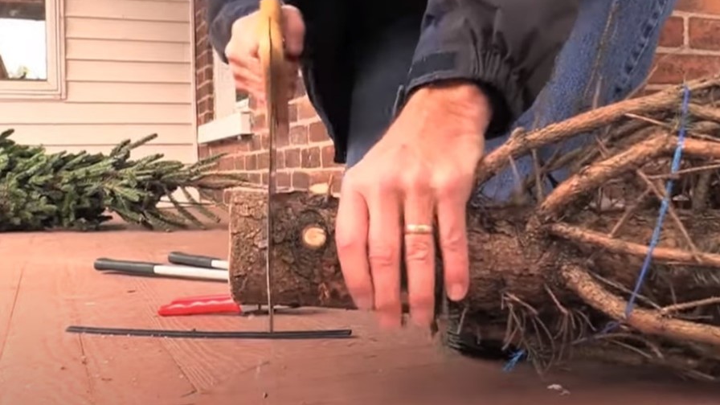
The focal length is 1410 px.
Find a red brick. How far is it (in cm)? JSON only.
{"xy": [685, 67], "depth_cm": 308.1}
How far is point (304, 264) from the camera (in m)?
1.580
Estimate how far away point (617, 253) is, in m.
1.587
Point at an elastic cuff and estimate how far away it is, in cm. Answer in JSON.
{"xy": [478, 75], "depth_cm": 151.9}
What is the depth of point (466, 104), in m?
1.520
